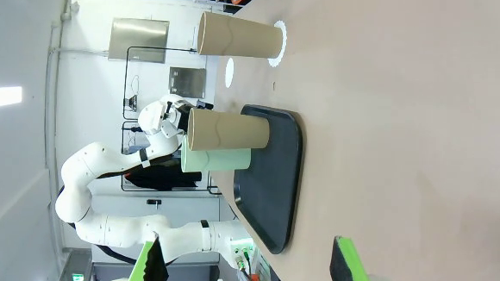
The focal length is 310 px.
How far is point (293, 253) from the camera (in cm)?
51.3
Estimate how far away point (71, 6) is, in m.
3.422
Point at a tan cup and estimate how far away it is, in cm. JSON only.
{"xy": [223, 34], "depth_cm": 53.3}
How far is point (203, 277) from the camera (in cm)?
508.6
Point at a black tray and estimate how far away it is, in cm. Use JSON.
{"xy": [265, 187], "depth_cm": 63.5}
